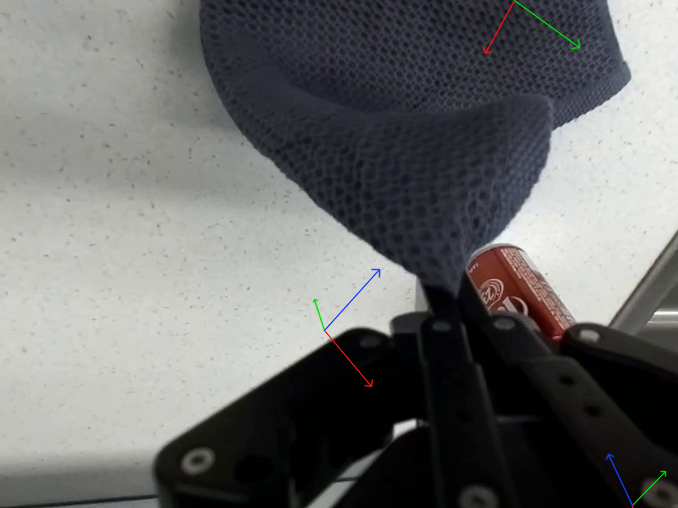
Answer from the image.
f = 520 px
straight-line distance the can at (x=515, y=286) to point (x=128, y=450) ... 14.8 in
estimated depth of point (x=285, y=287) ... 15.3 in
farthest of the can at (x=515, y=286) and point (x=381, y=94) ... the can at (x=515, y=286)
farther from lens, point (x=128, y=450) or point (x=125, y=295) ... point (x=128, y=450)
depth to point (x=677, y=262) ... 17.7 in
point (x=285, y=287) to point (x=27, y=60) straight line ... 8.3 in
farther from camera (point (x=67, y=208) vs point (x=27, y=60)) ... point (x=67, y=208)
